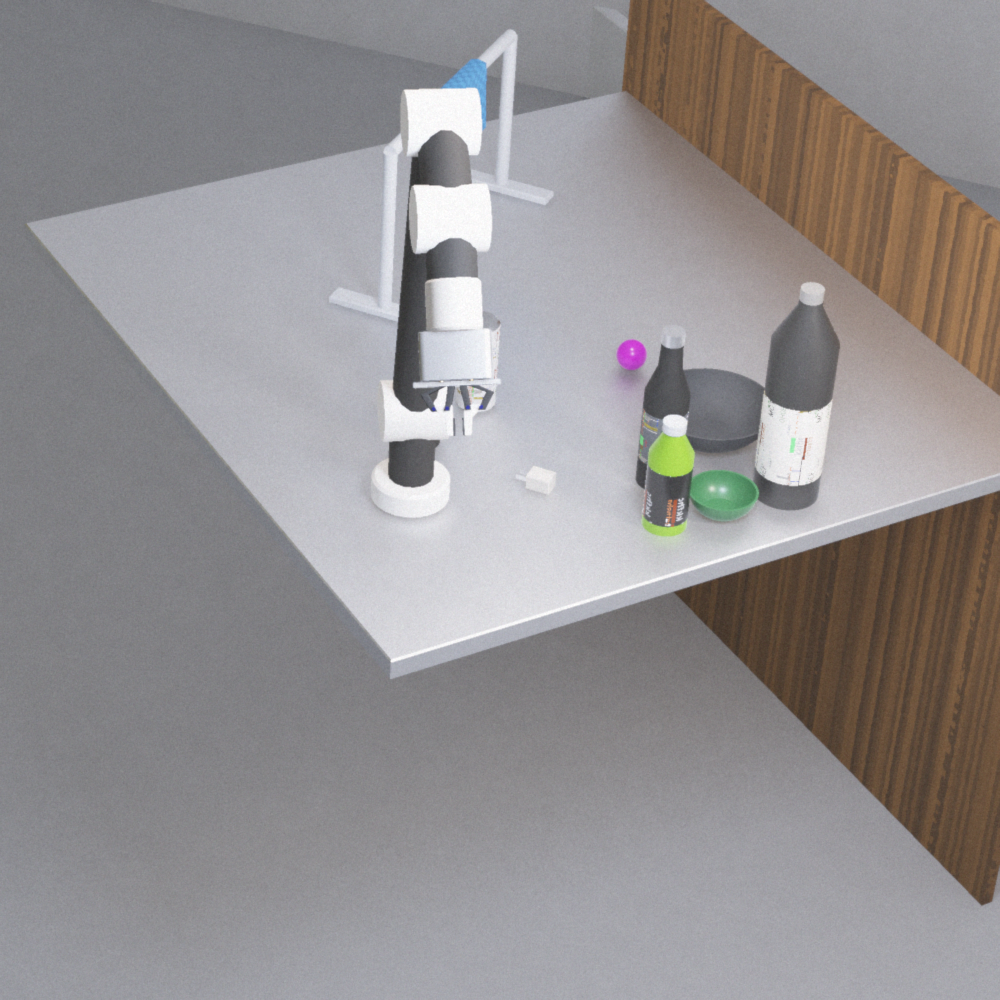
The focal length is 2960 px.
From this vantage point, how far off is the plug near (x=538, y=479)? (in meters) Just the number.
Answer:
3.84
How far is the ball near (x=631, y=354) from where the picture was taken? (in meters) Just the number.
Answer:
4.07
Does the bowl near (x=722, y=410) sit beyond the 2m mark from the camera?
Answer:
yes
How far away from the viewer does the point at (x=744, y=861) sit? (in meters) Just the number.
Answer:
4.52
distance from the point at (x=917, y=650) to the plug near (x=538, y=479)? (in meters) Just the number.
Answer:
0.88
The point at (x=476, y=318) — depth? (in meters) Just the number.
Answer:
3.34
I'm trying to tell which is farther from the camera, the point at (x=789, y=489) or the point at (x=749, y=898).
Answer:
point at (x=749, y=898)
